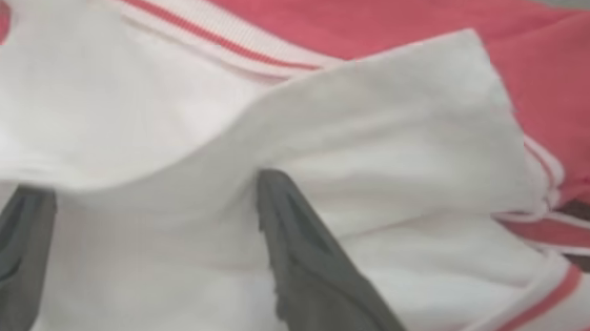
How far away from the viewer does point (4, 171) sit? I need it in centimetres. 9 cm
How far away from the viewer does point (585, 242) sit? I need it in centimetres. 16 cm
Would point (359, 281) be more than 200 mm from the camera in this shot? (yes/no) no
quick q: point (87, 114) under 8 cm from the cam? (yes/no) no
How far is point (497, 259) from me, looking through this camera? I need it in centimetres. 13 cm
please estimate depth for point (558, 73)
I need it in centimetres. 16 cm
